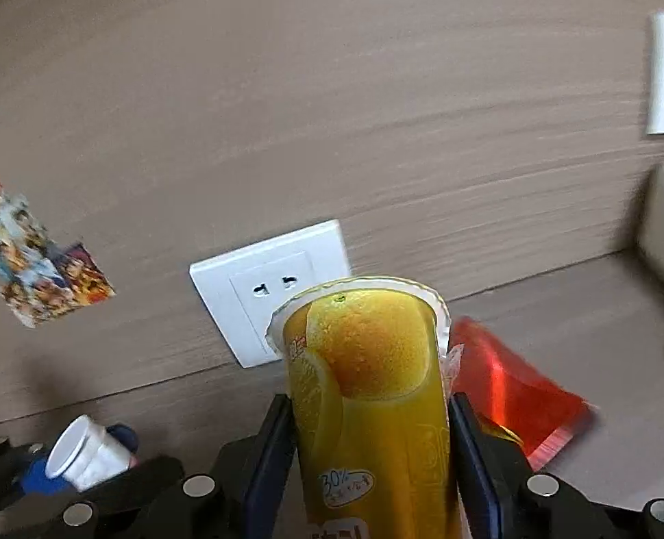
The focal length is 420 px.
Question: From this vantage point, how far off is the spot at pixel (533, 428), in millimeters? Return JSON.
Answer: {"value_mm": 145}

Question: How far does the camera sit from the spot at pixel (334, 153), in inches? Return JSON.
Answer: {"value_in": 8.2}

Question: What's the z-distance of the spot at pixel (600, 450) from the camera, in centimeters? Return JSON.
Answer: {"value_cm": 15.6}

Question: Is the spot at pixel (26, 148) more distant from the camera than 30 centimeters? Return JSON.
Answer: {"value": false}

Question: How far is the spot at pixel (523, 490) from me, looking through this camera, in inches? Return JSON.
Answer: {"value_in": 2.7}

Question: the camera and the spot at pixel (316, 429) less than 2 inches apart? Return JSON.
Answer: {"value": false}

